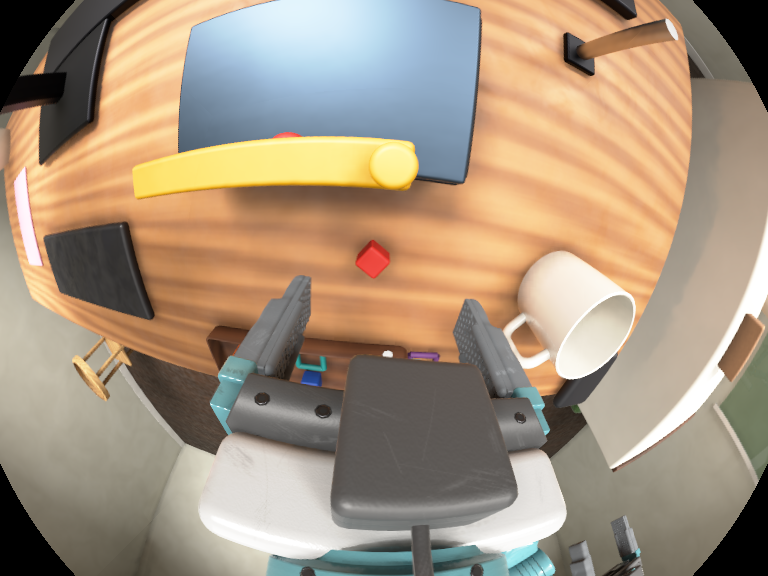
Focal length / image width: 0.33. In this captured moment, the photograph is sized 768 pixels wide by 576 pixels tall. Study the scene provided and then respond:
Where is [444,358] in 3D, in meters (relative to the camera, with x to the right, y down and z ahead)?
(0.078, 0.091, 0.313)

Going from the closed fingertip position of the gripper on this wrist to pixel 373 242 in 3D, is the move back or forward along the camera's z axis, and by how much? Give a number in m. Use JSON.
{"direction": "forward", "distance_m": 0.071}

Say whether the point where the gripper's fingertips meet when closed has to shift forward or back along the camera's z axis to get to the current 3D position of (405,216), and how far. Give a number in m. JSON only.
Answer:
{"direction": "forward", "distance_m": 0.069}

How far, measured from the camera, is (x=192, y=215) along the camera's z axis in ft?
0.72

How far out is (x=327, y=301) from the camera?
0.27 meters

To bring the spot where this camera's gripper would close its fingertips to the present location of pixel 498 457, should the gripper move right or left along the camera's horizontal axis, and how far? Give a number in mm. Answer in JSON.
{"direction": "right", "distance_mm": 19}

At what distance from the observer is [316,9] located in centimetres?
8.7

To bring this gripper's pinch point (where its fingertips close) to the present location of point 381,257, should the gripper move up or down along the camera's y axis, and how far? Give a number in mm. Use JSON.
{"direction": "up", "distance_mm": 38}

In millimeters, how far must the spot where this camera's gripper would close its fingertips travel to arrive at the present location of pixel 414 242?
102

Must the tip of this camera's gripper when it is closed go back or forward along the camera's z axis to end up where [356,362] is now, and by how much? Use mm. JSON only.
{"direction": "back", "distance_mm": 106}

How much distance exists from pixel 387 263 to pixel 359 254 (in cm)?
2.9

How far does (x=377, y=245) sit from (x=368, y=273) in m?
0.03

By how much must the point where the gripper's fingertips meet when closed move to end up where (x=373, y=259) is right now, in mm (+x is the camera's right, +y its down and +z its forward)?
(-11, -37, 64)

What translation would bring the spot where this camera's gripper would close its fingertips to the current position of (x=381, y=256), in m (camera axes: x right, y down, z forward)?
(-0.004, -0.039, 0.063)

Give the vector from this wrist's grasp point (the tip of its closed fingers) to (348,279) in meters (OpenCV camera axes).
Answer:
(-0.038, -0.020, 0.101)

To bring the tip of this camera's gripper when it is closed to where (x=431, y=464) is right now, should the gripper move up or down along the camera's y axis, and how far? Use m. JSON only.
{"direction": "down", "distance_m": 0.017}

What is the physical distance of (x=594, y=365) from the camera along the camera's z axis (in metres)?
0.20

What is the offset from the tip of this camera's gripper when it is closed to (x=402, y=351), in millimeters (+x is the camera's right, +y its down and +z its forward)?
(20, 62, 131)

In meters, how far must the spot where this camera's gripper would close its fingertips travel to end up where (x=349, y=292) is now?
0.12

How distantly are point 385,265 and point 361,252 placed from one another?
2.6 centimetres
